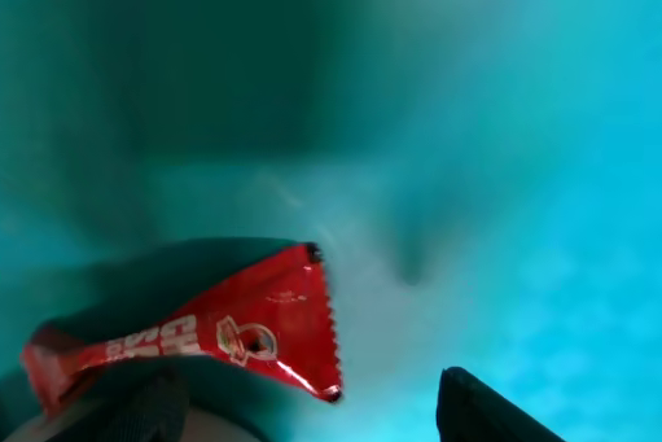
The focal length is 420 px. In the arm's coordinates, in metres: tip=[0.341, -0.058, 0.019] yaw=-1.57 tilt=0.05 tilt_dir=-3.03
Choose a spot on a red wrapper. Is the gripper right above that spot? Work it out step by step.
Red wrapper: at (255, 323)
Where the gripper would land: (309, 355)
Error right in the picture ≈ -0.013 m
Error up in the picture ≈ 0.010 m
Picture right, in the arm's axes = (cos(yaw), sin(yaw)) = (cos(-1.57), sin(-1.57)) = (0.001, -1.000)
Picture up, in the arm's axes = (-sin(yaw), cos(yaw)) = (1.000, 0.001)
Move = error right × picture right + error up × picture up = -0.013 × (0.001, -1.000) + 0.010 × (1.000, 0.001) = (0.010, 0.013) m
New position = tip + move = (0.341, -0.058) + (0.010, 0.013) = (0.351, -0.045) m
Distance to move = √(0.010² + 0.013²) = 0.016 m
Lined up (within 0.02 m)? 0.016 < 0.02, so yes
